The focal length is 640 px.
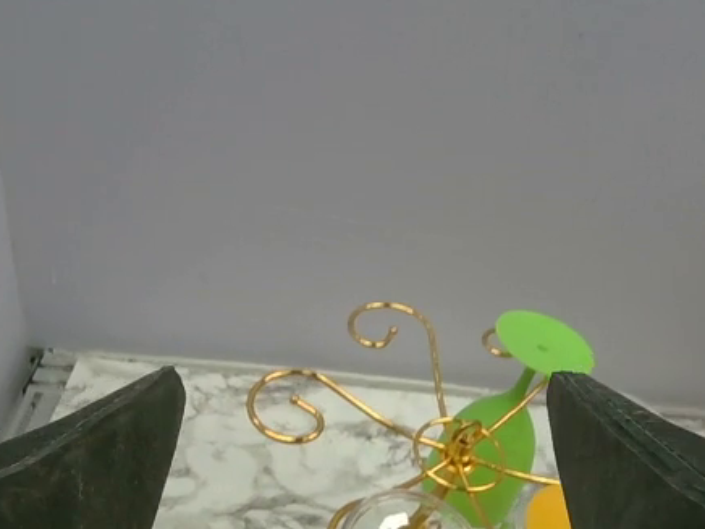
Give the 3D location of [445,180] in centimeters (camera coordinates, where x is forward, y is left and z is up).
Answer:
(73.5, -10.8, 9.6)

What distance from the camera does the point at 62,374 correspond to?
2.657ft

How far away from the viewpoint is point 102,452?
0.360ft

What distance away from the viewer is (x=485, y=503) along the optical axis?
0.480 m

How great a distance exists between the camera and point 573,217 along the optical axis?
0.767 metres

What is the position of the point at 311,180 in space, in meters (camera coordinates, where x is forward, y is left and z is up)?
(0.730, 0.046, 0.094)

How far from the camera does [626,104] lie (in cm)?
69.0

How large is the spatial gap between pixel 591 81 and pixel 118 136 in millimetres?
505

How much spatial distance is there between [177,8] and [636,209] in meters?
0.560

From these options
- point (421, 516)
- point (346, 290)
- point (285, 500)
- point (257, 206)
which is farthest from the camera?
point (346, 290)

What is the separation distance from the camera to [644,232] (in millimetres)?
783

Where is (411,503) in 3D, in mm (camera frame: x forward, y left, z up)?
(302, -29, -117)

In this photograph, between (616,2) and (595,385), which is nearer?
(595,385)

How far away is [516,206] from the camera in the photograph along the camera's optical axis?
2.480 feet

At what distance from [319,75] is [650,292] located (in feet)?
1.726

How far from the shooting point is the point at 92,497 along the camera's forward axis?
106mm

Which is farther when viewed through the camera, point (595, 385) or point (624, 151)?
point (624, 151)

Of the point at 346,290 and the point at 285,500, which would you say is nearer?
the point at 285,500

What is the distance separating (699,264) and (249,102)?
0.608m

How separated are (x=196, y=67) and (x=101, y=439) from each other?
602 mm

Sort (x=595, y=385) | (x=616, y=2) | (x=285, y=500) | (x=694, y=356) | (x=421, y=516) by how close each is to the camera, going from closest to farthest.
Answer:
(x=595, y=385)
(x=421, y=516)
(x=616, y=2)
(x=285, y=500)
(x=694, y=356)

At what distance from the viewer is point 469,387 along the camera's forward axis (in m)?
0.915

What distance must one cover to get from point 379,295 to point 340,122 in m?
0.237
